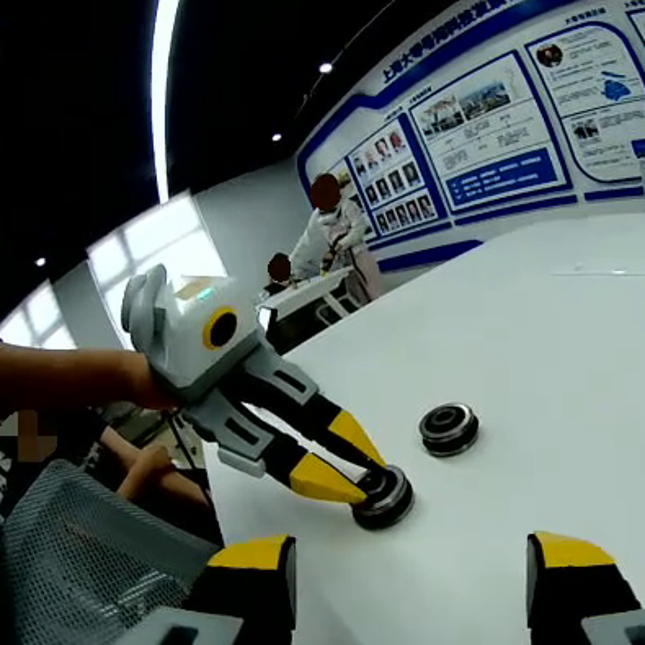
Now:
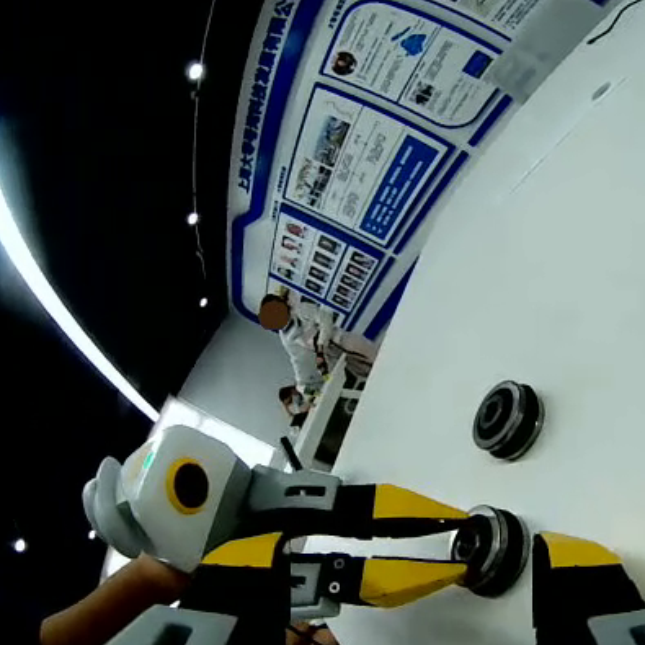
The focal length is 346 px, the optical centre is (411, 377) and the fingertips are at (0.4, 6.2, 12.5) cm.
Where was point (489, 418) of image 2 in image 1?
[439, 419]
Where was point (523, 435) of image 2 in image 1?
[453, 445]
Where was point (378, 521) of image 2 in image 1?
[327, 432]
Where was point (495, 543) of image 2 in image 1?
[392, 495]
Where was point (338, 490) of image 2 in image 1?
[313, 395]
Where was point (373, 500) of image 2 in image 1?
[334, 417]
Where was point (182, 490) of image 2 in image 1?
[215, 329]
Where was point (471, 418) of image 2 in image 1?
[425, 411]
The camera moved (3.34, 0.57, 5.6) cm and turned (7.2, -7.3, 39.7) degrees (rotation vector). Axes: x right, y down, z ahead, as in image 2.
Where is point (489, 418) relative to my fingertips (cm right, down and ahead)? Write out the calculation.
Same point in image 1: (439, 419)
Lens distortion: small
Corrected for the turn = (439, 419) rotated by (-7.2, 7.3, -39.7) degrees = (518, 418)
Disparity in x = 518 - 489 = 29 px
Pixels from centre = 518 - 411 = 107 px
Depth = (focal length · move right - pixels from centre · move ahead) / disparity = (346 · 3.34 - 107 · 5.6) / 29 = (1155.64 - 599.2) / 29 = 556.44 / 29 = 19.2 cm
Right of the camera = (x - centre x) · depth / focal length = (489 - 411) · 19.2 / 346 = 4.3 cm
Down from the camera = (y - centre y) · depth / focal length = (418 - 377) · 19.2 / 346 = 2.3 cm
From the fingertips = (right, down, depth) - fingertips = (4.3, 2.3, 19.2) - (0.4, 6.2, 12.5) = (3.9, -3.9, 6.7) cm
Between the fingers? no
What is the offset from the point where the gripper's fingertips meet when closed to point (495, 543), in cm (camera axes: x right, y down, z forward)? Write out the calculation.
Same point in image 1: (392, 495)
Lens distortion: too large to triangulate
Depth ≈ 13.4 cm
Right of the camera ≈ 3.6 cm
Down from the camera ≈ 7.2 cm
From the fingertips = (right, down, depth) - fingertips = (3.6, 7.2, 13.4) - (0.4, 6.2, 12.5) = (3.2, 1.0, 0.9) cm
Between the fingers? maybe
